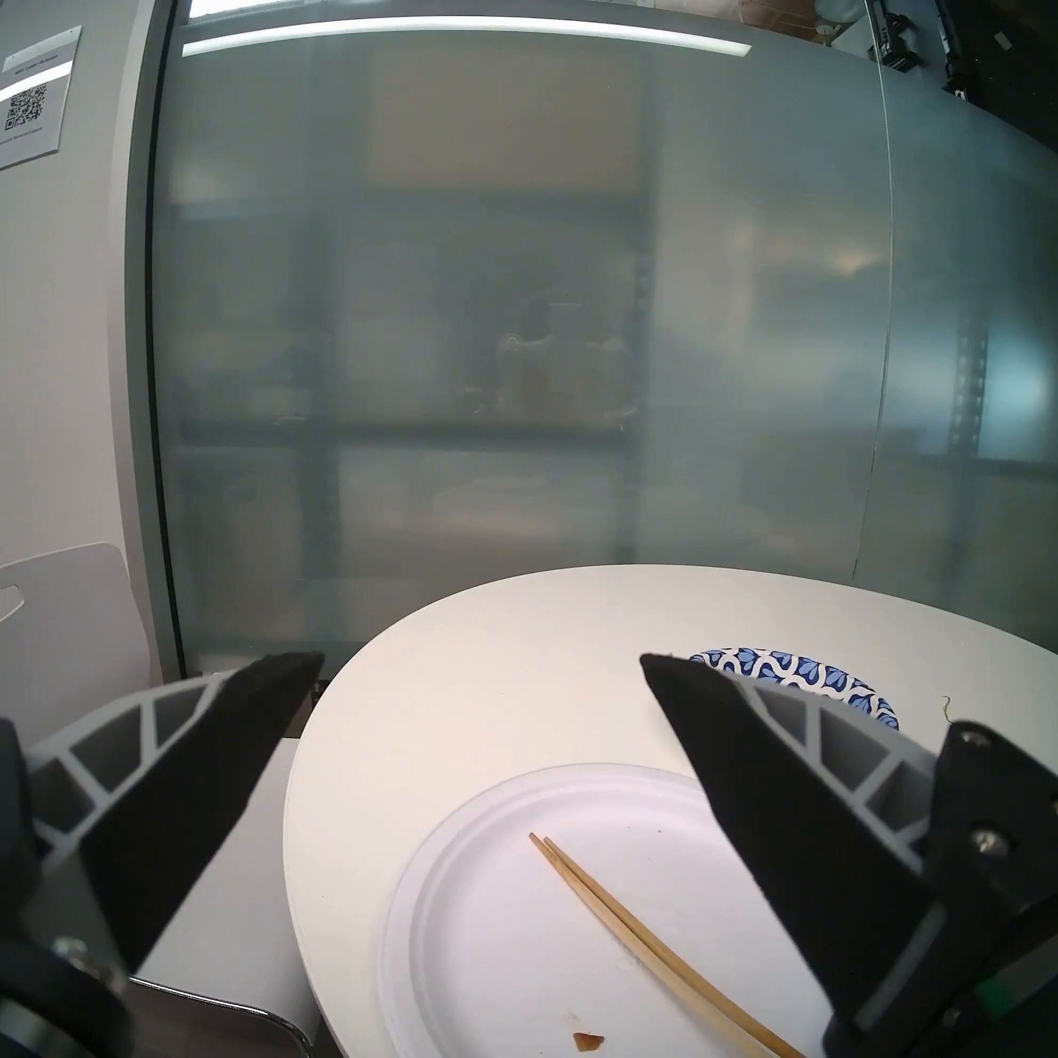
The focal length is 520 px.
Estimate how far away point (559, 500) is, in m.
0.957
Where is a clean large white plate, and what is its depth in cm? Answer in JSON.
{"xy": [498, 964], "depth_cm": 23.2}
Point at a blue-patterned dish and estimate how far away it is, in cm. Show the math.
Location: (777, 666)
Opposite edges: (719, 649), (890, 706)
Apparent size = √((890 - 719)² + (706 - 649)²) = 180 px
Real size ≈ 15.5 cm
Distance from the camera = focal length · real size / apparent size = 520 · 15.5 / 180 = 44.8 cm
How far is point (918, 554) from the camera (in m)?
0.951
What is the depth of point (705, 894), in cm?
27.0
